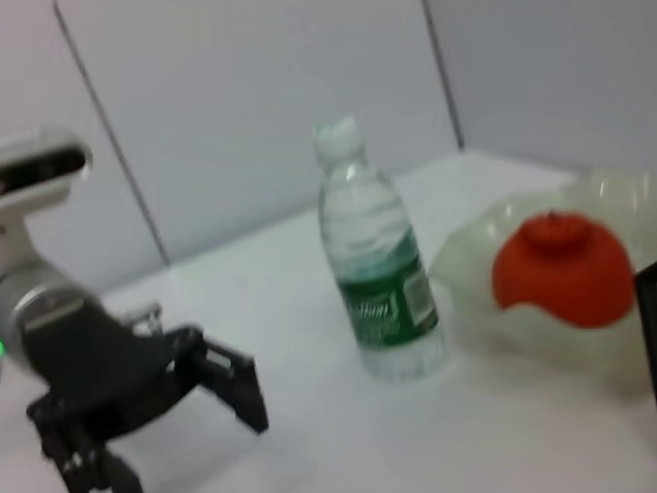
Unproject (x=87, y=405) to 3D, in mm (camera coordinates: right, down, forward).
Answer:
(-115, 76, 348)

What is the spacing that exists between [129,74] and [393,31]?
1.037 ft

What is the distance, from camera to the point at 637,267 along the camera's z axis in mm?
521

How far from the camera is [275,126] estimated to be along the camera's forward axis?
0.866 metres

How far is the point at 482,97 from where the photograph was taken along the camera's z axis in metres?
0.843

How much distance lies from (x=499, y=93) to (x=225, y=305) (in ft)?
1.263

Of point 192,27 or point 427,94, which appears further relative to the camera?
point 427,94

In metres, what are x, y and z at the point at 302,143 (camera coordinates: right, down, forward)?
(-0.031, -0.127, 0.882)

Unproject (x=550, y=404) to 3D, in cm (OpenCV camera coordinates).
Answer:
(12.8, 9.1, 42.3)

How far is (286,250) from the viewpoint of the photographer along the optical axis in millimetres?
793

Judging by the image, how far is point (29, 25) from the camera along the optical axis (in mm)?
753

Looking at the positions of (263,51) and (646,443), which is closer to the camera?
(646,443)

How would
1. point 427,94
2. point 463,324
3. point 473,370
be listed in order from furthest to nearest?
point 427,94, point 463,324, point 473,370

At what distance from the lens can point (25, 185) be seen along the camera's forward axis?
359 mm

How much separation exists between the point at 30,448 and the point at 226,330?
182mm

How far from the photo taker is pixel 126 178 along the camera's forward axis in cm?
83.2

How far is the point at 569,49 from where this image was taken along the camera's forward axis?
67.0 centimetres

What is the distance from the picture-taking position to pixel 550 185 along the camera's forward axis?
0.736 m

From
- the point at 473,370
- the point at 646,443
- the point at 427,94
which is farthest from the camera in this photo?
the point at 427,94

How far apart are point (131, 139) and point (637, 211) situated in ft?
1.773

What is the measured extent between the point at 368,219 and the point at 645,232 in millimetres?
228

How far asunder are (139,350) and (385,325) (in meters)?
0.163

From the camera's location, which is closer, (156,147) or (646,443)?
(646,443)
